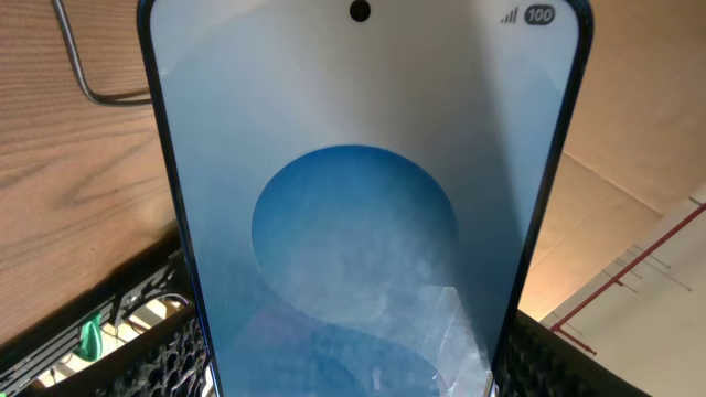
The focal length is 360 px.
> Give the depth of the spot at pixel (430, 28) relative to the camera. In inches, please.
Estimated at 2.4 in.
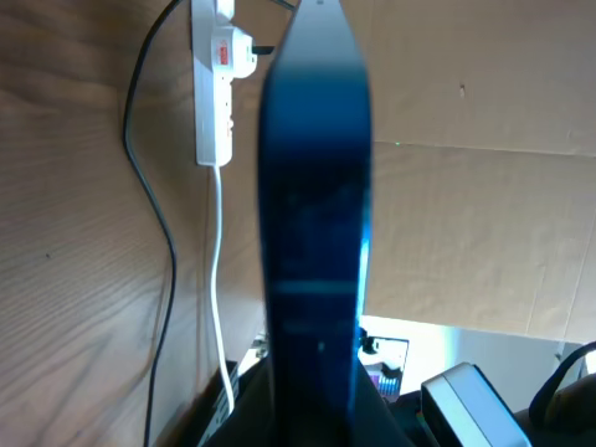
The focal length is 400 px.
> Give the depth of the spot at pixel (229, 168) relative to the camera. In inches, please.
Estimated at 22.7 in.
